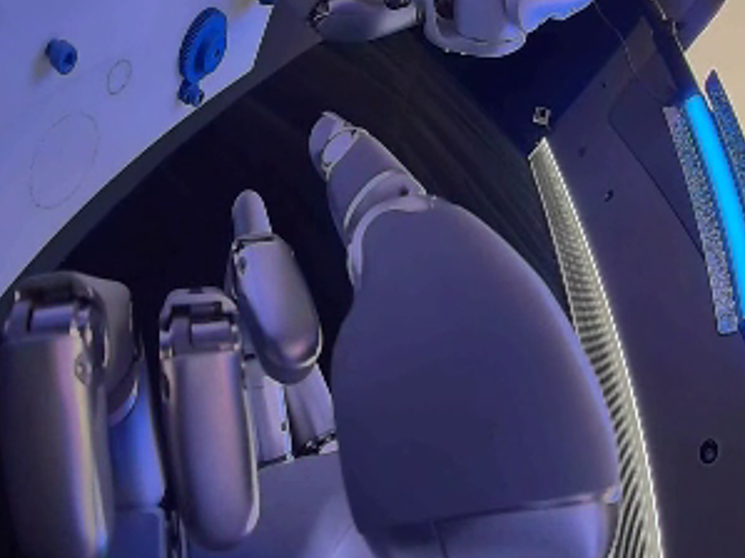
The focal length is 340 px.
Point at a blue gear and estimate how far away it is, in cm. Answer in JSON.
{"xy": [203, 46], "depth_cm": 26.0}
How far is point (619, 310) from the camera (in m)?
1.287
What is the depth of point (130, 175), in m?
0.291
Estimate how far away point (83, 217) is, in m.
0.240
